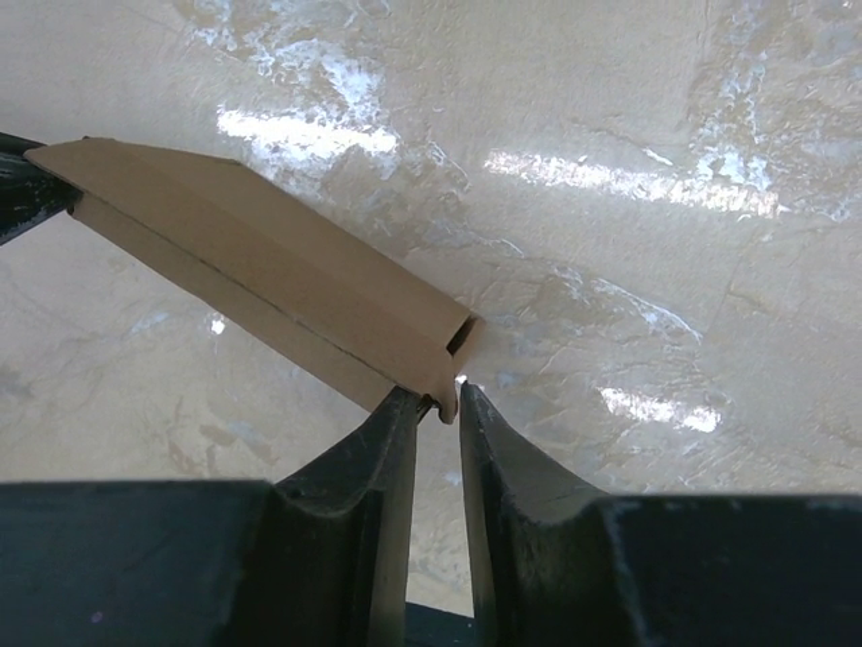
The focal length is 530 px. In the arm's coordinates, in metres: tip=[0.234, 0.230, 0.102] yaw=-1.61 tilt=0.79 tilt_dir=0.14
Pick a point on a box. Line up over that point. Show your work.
Box: at (256, 256)
Spot straight below the gripper: (436, 395)
Error right in the picture: about -0.051 m
Error up in the picture: about 0.039 m
Picture right, in the arm's axes = (cos(yaw), sin(yaw)) = (cos(-1.61), sin(-1.61)) = (-0.039, -0.999)
Picture up, in the arm's axes = (-sin(yaw), cos(yaw)) = (0.999, -0.039)
Move = error right * picture right + error up * picture up = -0.051 * (-0.039, -0.999) + 0.039 * (0.999, -0.039) = (0.041, 0.049) m
New position = tip + move = (0.234, 0.230) + (0.041, 0.049) = (0.275, 0.279) m
Length of the move = sqrt(0.041^2 + 0.049^2) = 0.064 m
Lined up before the move (within 0.02 m)? 0.064 >= 0.02, so no
